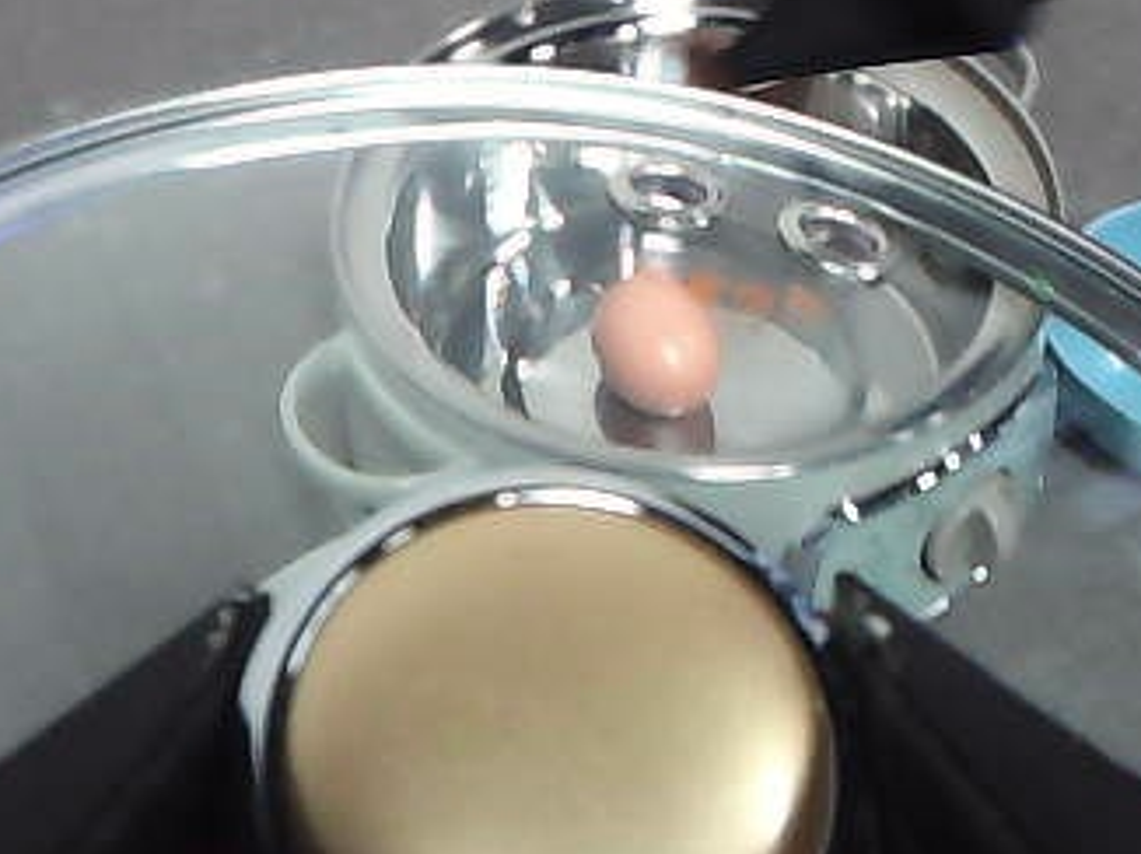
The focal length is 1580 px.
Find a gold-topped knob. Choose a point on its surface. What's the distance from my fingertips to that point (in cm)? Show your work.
Where the fingertips would meet: pixel (547, 631), depth ≈ 13.3 cm
Gold-topped knob: pixel (558, 736), depth ≈ 10.0 cm
Forward = object depth − fingertip depth = 10.0 − 13.3 = -3.3 cm
Right of the fingertips ≈ 0.1 cm
Down from the fingertips ≈ 0.0 cm
Straight-line distance = √(forward² + right² + down²) = √((-3.3)² + 0.1² + 0.0²) = 3.3 cm
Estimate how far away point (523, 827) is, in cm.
9.6
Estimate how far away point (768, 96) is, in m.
0.507
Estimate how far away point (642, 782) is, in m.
0.098
